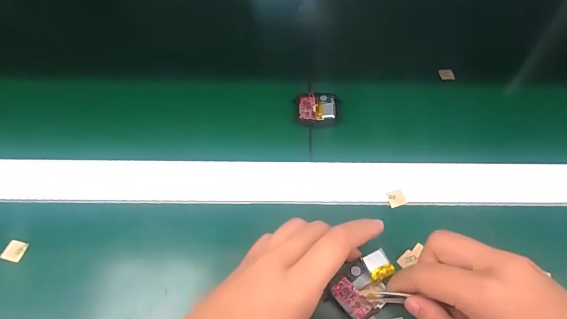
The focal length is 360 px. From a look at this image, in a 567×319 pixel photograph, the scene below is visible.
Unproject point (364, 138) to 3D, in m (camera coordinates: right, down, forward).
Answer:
(0.082, -0.021, 0.355)

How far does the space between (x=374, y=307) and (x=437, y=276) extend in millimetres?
68

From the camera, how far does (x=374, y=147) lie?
0.355 metres

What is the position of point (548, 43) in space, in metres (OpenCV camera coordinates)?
(0.540, -0.235, 0.691)

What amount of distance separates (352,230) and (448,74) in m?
0.246

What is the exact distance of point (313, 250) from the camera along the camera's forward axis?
22.3 centimetres

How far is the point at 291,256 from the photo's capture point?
0.736 feet

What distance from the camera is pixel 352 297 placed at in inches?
10.35

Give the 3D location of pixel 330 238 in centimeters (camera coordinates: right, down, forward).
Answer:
(3.1, 5.0, 22.8)

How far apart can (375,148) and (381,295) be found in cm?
14.7

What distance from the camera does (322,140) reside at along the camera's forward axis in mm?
351

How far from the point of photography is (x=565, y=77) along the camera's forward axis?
737 mm

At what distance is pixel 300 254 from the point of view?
224 mm

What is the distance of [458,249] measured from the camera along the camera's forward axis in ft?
0.721

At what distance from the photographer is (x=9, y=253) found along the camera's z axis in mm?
308

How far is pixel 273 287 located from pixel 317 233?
0.045 meters
